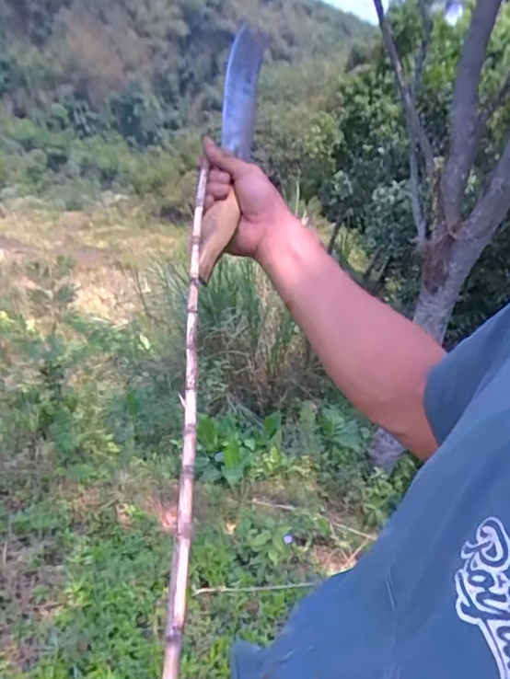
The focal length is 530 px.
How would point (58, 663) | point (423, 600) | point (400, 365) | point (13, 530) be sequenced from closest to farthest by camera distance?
point (423, 600), point (400, 365), point (58, 663), point (13, 530)

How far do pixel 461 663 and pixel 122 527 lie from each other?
2789mm

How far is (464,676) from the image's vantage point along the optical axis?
0.175 metres

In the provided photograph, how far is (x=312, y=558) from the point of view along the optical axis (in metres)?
1.924

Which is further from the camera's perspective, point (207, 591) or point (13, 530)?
point (13, 530)

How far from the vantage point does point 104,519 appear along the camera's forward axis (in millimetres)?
2735

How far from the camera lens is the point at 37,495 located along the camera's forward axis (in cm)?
266.6

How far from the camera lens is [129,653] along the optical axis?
141.0 cm

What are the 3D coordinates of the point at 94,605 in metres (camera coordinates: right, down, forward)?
(-0.464, 0.770, 1.532)

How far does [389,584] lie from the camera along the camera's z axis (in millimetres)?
242

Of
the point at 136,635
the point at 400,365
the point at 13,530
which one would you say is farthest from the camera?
the point at 13,530

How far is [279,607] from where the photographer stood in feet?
5.007

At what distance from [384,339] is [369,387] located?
0.054m

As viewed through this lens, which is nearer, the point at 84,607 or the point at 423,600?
the point at 423,600

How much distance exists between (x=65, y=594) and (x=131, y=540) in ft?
3.527

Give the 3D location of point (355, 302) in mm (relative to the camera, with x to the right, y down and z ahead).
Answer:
(102, -38, 536)

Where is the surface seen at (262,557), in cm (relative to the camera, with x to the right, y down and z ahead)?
(2.6, 71.6, 174.4)

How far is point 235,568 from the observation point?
5.663ft

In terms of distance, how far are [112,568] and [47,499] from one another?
3.306 ft

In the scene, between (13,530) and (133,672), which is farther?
(13,530)

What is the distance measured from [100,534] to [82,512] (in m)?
0.176

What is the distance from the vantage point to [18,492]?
262.9 cm

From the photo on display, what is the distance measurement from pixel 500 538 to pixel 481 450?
0.048 metres
